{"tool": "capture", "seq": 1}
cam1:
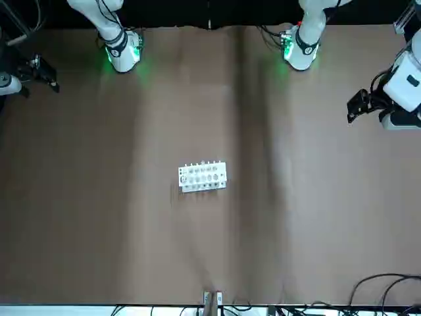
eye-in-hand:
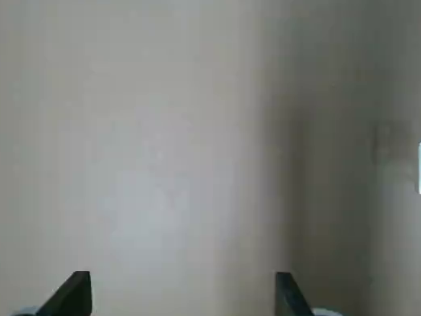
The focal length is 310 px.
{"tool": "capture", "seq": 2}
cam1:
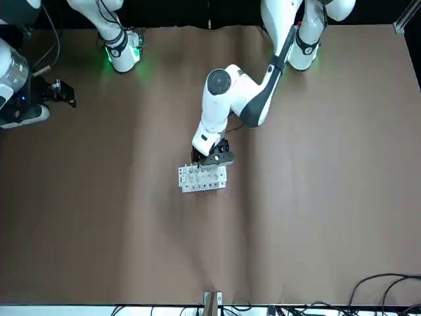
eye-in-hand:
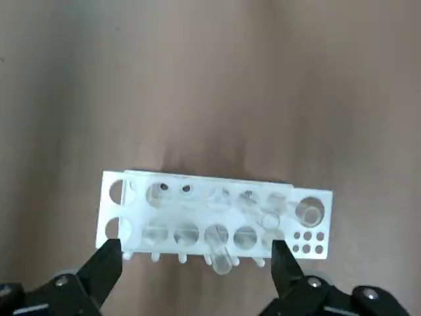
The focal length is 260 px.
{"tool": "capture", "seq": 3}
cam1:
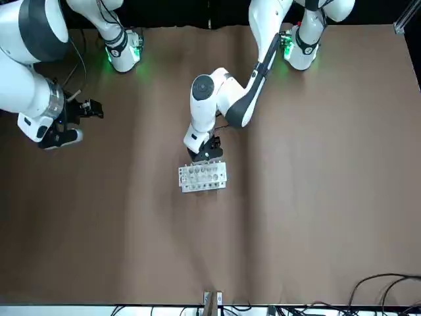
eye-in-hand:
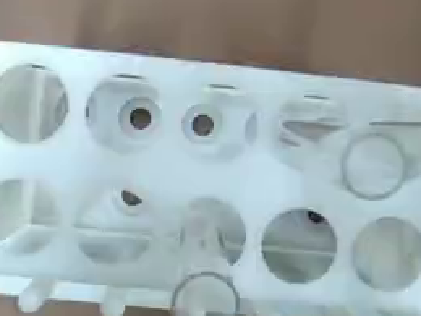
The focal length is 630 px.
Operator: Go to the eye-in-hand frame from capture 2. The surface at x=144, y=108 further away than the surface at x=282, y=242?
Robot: Yes.
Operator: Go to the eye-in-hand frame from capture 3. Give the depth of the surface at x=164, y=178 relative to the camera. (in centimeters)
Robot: 18.8 centimeters.
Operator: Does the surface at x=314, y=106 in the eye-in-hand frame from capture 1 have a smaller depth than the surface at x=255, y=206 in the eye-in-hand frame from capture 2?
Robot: No.
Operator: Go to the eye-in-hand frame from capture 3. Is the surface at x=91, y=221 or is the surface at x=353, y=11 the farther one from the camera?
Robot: The surface at x=353, y=11.
